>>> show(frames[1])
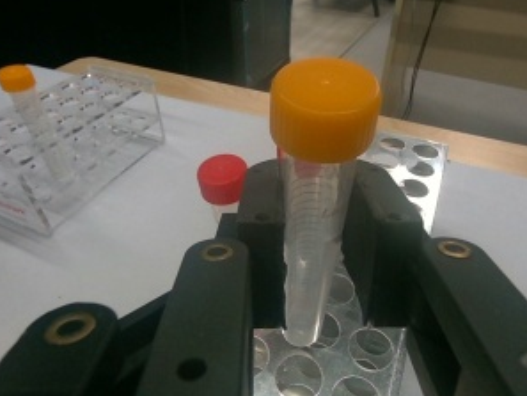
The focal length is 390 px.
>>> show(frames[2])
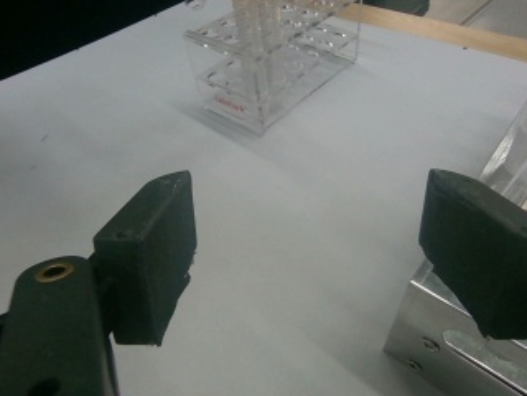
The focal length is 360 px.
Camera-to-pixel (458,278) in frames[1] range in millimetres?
Approx. 63 mm.

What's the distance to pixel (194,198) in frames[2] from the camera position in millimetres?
Approx. 273 mm.

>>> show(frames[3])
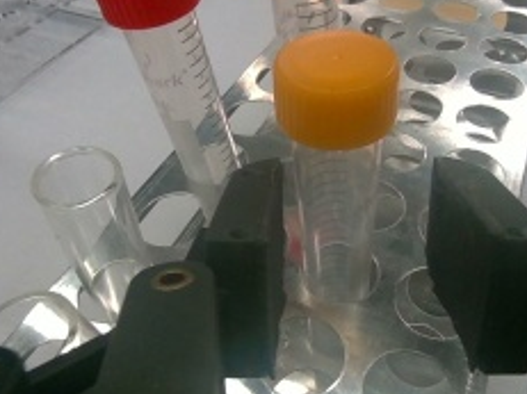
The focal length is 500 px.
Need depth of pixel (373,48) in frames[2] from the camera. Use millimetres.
Approx. 399 mm.

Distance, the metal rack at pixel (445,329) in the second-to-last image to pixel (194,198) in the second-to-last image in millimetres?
Approx. 191 mm.

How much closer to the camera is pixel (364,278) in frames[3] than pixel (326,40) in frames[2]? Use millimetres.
245 mm.

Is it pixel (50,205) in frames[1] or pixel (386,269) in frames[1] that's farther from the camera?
Pixel (50,205) in frames[1].

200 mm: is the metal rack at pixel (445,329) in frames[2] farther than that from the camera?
Nope.

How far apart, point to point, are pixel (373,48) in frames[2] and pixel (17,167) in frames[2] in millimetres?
Approx. 375 mm.

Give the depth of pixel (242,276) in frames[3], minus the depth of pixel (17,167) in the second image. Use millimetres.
-248 mm.

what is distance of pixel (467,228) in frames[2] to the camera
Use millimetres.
Approx. 80 mm.

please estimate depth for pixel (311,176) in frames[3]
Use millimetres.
Approx. 79 mm.

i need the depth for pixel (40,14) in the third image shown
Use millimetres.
Approx. 318 mm.

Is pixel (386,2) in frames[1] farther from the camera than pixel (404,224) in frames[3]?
Yep.

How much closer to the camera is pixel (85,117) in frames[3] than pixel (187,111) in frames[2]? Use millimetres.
60 mm.

